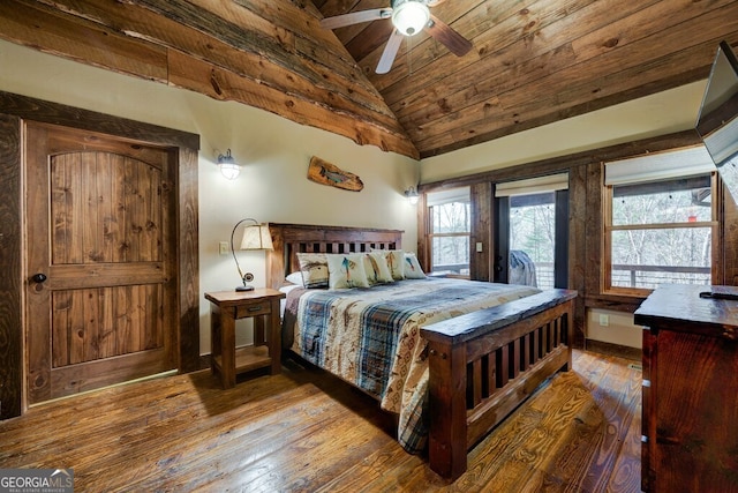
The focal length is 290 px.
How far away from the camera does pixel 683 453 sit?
3.55 feet

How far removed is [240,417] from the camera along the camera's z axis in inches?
76.7

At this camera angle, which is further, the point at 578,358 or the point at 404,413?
the point at 578,358

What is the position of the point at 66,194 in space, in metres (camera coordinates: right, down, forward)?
(-2.26, -0.39, 2.20)

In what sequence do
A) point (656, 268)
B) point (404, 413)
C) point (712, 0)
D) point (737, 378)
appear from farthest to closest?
point (656, 268) > point (712, 0) > point (404, 413) > point (737, 378)

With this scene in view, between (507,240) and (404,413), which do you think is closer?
(404,413)

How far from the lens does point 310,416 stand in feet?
6.43

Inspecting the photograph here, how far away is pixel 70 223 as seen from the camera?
7.29ft

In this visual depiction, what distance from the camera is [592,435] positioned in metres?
1.73

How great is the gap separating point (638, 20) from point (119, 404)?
16.4 feet

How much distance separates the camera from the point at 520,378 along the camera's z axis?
1978 millimetres

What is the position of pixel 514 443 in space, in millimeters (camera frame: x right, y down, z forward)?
(825, 1115, 1667)

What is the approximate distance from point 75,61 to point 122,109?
37 centimetres

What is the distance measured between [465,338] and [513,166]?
9.87 feet

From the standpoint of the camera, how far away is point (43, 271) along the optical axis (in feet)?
6.95

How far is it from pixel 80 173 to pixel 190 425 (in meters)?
2.04

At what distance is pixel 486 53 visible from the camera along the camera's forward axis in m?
3.11

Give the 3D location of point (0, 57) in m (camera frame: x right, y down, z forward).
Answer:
(-2.40, -1.23, 1.92)

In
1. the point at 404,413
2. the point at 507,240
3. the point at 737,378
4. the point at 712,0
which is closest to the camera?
the point at 737,378

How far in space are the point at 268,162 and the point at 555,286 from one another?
12.5ft

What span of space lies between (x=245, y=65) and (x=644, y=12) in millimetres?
3502

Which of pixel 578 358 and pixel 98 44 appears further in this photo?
pixel 578 358

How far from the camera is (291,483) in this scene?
1399mm
